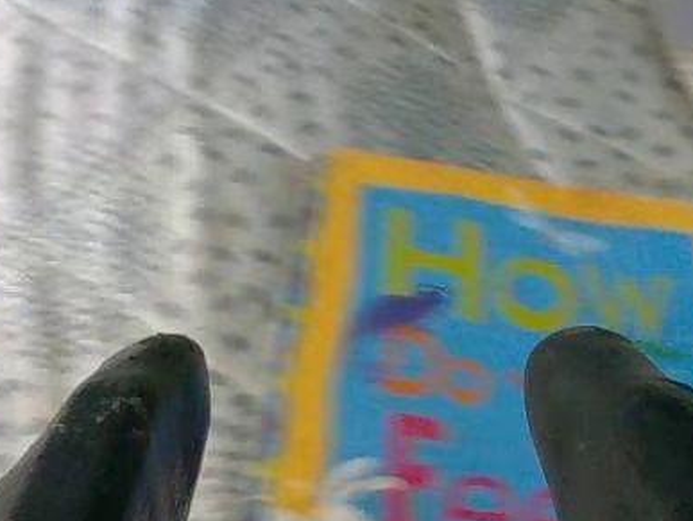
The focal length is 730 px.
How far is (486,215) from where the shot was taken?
0.294 m

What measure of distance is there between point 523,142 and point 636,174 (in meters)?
0.050

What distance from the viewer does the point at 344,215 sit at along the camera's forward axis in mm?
291

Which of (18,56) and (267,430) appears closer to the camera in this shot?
(267,430)

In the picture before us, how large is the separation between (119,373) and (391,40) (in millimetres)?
306

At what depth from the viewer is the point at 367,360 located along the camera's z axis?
10.04 inches

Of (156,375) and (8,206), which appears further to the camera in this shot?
(8,206)

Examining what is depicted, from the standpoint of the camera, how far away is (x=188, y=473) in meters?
0.093

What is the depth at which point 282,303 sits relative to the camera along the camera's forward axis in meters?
0.270

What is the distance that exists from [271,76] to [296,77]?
0.038 feet

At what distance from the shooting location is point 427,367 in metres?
0.254

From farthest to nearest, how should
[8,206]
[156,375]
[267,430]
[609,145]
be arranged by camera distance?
[609,145]
[8,206]
[267,430]
[156,375]

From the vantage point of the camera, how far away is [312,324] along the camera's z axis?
0.851 ft

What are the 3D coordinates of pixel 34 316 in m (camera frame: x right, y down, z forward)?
(-0.115, 0.021, 0.263)

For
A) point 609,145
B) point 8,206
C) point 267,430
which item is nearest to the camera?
point 267,430

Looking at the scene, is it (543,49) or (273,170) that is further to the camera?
(543,49)

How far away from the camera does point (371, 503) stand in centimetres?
22.7

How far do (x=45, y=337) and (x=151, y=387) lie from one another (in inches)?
7.91

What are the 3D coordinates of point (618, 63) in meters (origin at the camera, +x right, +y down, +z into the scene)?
(0.130, -0.093, 0.360)

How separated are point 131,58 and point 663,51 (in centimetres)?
25.3

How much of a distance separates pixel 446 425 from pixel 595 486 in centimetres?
16.5

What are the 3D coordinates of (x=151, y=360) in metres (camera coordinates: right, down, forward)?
(-0.024, 0.012, 0.087)

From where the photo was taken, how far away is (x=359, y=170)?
0.998 feet
